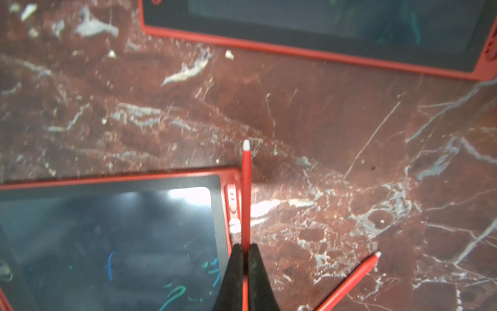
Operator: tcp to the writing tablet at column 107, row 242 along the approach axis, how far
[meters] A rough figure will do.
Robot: 0.03 m.
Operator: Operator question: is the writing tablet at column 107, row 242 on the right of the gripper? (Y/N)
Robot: N.
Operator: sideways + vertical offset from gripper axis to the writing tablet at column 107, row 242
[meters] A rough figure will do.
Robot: Left: 0.11 m, down: 0.04 m.
